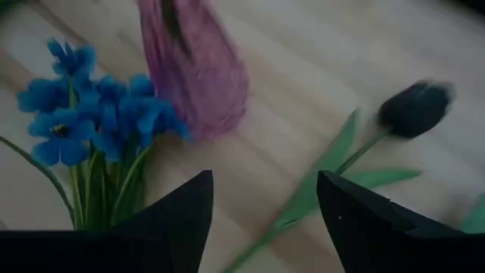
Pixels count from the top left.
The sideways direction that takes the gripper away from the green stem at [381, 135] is left.
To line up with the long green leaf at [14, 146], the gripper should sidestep left.
